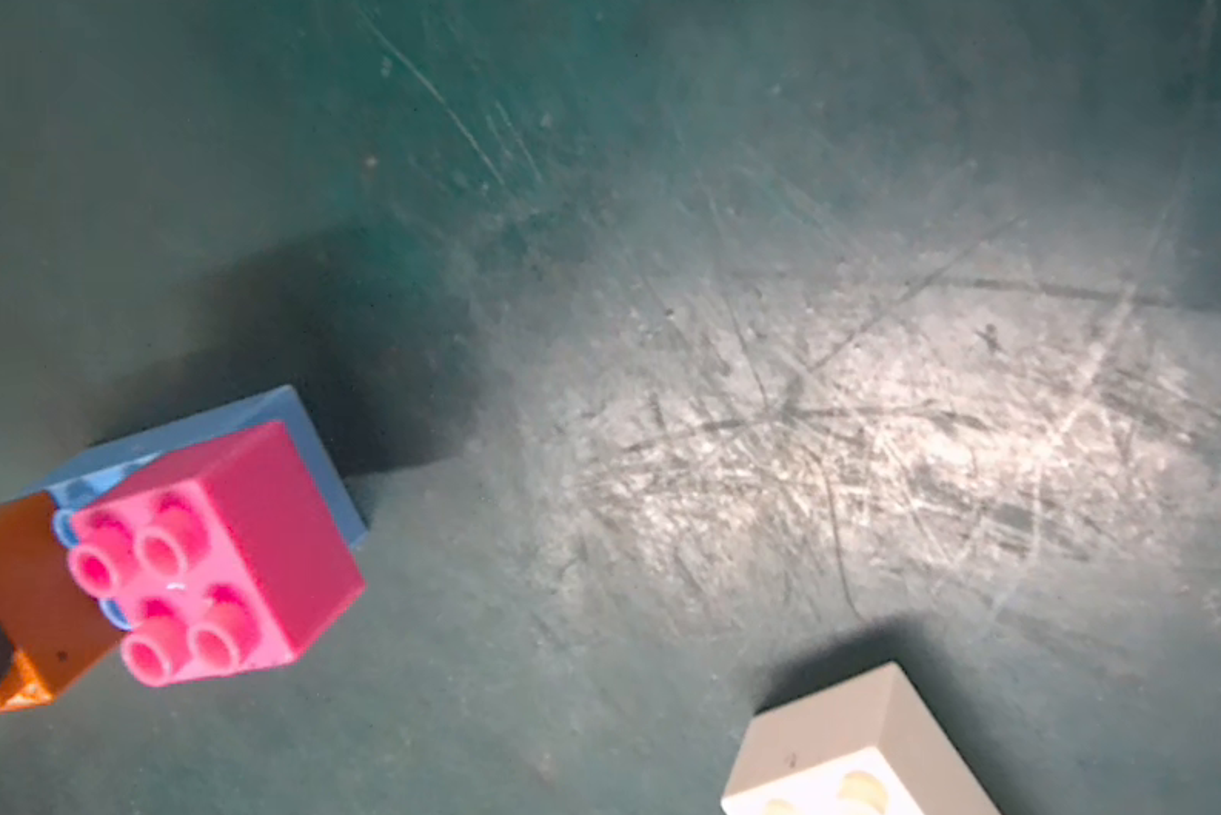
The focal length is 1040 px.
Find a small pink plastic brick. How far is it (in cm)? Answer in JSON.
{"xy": [219, 550], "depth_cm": 16.6}
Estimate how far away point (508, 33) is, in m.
0.16
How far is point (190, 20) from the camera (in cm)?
17.4
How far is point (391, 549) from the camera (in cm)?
20.5
